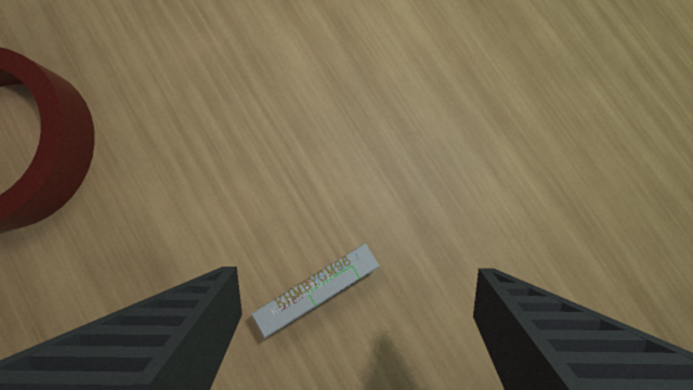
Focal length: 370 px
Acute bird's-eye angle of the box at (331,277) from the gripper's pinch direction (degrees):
32
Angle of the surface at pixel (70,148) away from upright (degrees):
0
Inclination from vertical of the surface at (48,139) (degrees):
90
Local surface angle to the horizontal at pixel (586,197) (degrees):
0
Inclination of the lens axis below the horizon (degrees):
83
